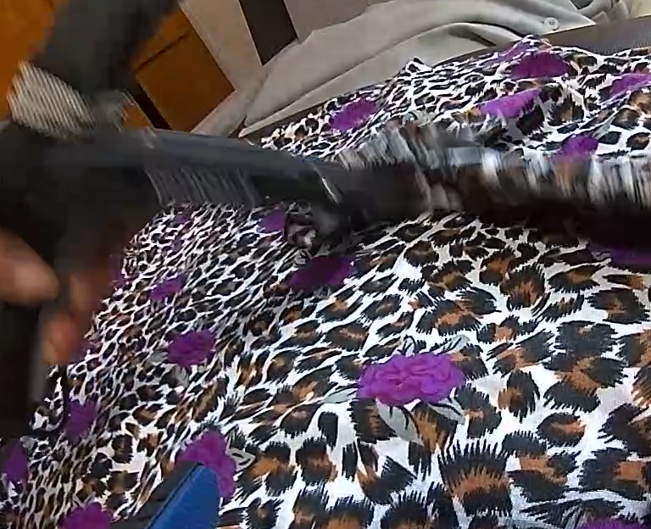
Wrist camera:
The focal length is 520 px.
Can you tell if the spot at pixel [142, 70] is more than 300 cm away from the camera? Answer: no
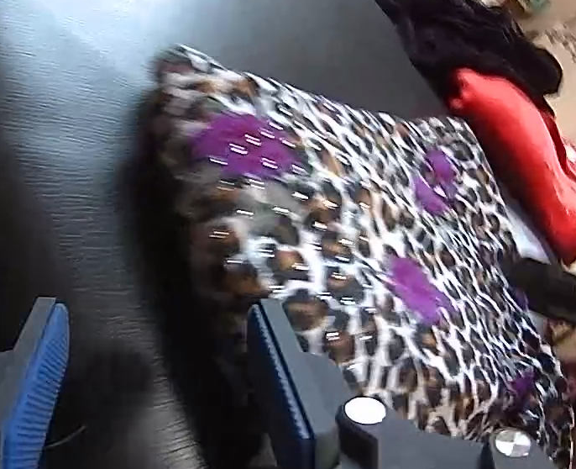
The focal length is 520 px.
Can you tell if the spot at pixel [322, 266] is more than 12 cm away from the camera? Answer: yes
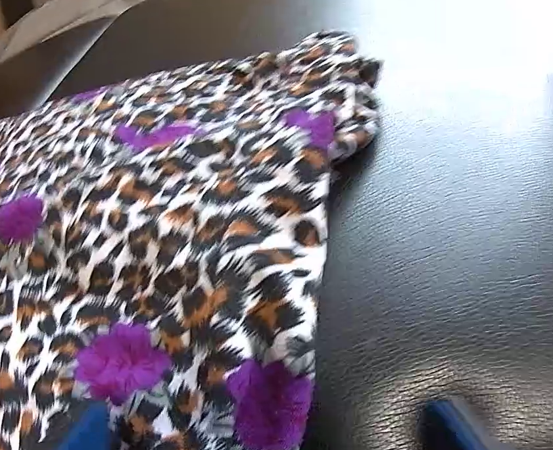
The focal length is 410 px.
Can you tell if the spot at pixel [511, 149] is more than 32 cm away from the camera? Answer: no
